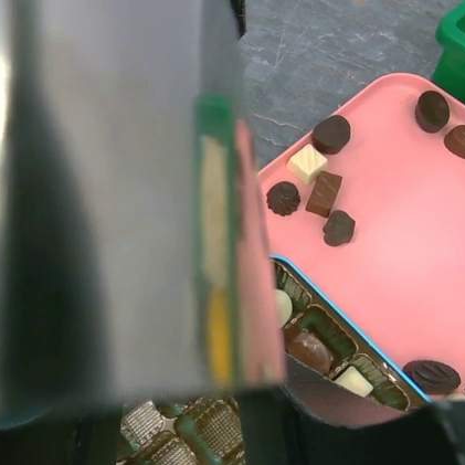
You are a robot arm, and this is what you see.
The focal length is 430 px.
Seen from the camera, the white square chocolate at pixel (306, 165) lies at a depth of 367 mm.
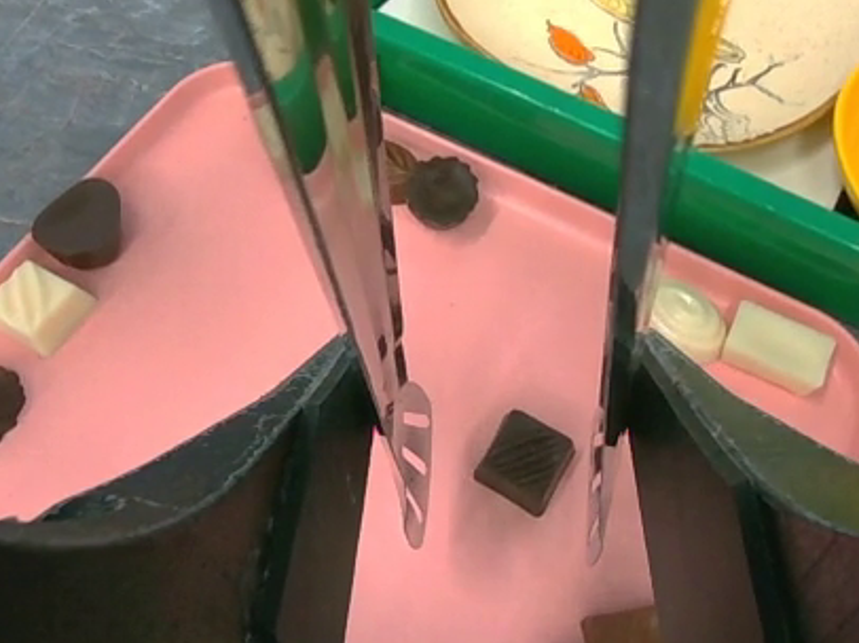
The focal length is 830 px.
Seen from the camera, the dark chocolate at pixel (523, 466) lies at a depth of 270 mm.
